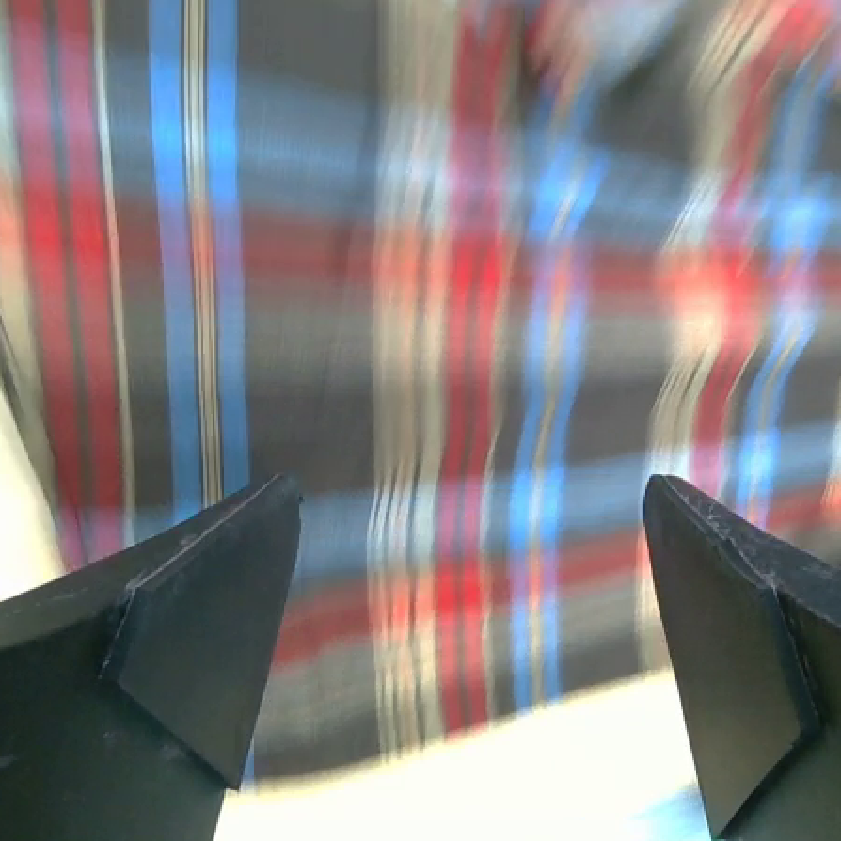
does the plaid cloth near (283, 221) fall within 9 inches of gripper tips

Yes

